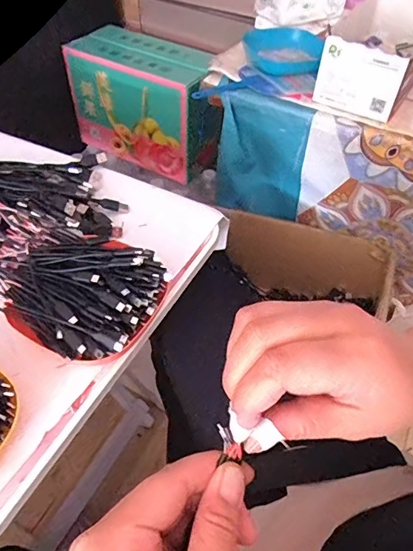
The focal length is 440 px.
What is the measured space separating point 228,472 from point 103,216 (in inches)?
14.70

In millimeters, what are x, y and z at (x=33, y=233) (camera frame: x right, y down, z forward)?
(-174, -42, 444)

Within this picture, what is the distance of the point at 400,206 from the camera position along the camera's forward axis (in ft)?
2.295

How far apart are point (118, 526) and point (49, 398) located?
0.230 m

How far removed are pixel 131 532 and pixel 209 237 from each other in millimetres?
369

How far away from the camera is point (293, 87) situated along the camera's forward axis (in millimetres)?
696

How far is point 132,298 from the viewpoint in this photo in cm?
39.1

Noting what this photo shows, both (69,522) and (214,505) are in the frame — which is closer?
(214,505)

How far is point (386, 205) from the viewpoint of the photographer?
71.0 centimetres

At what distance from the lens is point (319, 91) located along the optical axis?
0.671 m

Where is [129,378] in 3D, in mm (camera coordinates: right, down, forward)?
(-150, 201, 862)

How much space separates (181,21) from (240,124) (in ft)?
1.197

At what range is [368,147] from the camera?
65.4cm

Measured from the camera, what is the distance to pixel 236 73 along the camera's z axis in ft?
2.372

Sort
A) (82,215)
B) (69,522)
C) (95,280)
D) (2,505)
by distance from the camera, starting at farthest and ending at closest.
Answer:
(69,522)
(82,215)
(95,280)
(2,505)

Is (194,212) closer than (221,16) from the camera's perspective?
Yes

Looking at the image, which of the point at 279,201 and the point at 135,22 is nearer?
the point at 279,201

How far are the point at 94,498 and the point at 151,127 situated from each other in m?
0.754

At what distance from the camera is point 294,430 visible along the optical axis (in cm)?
21.1

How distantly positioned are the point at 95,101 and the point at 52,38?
0.155m

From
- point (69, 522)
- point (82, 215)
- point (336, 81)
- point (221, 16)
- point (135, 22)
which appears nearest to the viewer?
point (82, 215)

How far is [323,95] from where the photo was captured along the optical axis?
0.670 m

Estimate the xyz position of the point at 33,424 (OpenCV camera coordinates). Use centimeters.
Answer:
(-14.4, 12.4, 36.5)
